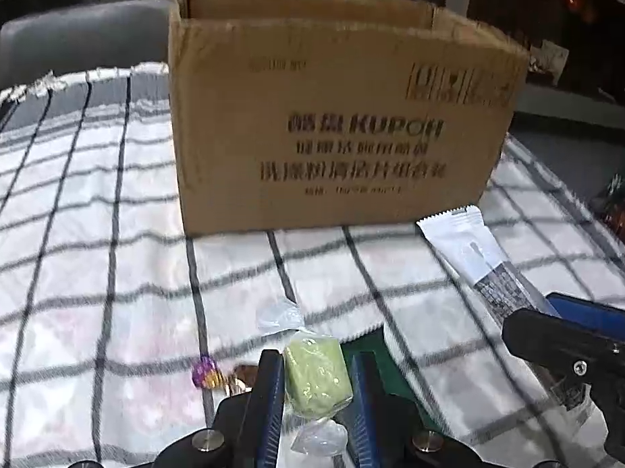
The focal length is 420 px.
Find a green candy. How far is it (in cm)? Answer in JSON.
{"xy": [316, 382], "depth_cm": 11.6}
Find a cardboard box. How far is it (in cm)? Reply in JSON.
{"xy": [320, 108], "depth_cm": 23.1}
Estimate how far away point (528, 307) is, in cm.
14.6
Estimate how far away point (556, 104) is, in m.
2.211
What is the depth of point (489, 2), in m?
2.019
